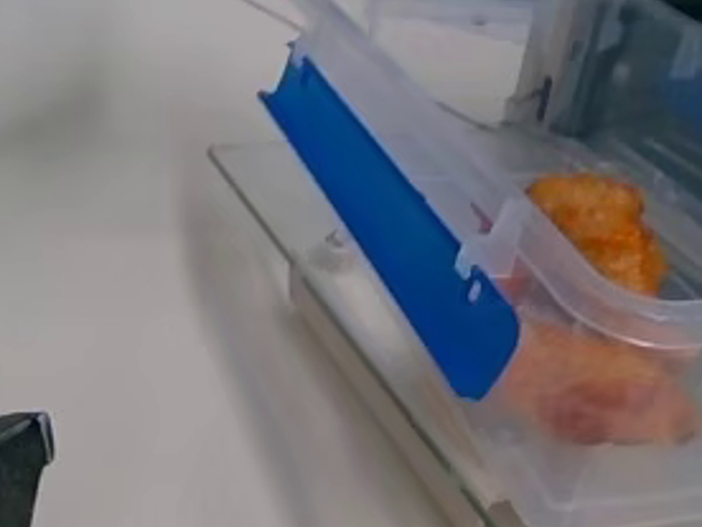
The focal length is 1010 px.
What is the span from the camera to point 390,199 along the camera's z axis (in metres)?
0.260

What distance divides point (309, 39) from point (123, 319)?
105 millimetres

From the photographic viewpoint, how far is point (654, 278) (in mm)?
281

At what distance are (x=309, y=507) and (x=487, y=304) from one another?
0.079 m

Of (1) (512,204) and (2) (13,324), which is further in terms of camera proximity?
(2) (13,324)

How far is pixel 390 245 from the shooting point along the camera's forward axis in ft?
0.843

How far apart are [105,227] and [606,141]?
0.204 metres

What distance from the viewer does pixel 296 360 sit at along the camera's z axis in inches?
12.43

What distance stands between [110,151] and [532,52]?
177mm

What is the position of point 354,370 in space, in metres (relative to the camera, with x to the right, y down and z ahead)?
(0.001, 0.033, 0.311)

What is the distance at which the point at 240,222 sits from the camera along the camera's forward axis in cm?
38.8

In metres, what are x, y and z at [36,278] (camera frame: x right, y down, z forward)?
(-0.104, 0.005, 0.337)

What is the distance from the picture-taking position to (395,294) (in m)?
0.251

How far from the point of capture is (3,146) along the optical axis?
1.362ft

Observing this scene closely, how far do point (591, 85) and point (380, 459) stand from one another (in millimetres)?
211

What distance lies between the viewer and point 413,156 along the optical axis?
25.5 centimetres

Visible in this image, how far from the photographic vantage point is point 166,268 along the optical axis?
35.2cm

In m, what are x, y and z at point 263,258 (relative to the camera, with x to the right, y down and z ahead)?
(-0.032, -0.002, 0.367)

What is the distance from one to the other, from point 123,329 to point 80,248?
5.2 cm
